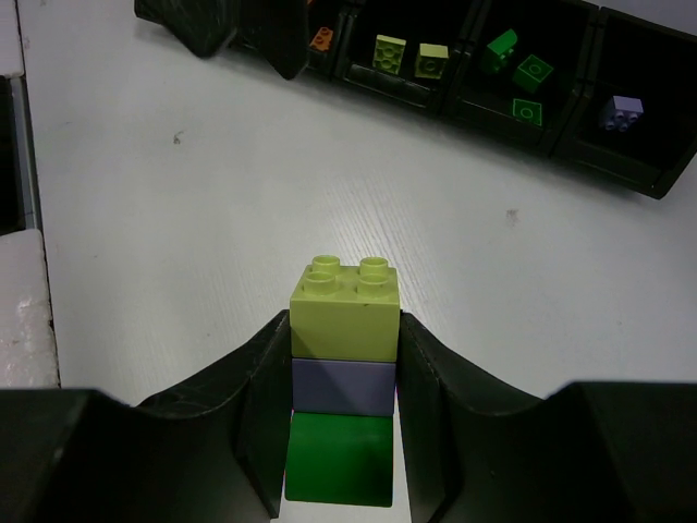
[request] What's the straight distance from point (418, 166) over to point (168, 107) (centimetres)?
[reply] Roughly 27.8 centimetres
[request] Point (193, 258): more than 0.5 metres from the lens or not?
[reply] No
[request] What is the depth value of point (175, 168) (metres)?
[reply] Roughly 0.433 metres
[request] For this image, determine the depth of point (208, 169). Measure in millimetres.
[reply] Roughly 435 millimetres
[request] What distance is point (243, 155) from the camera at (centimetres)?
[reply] Roughly 44.5 centimetres
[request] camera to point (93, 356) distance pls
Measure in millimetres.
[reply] Roughly 354 millimetres
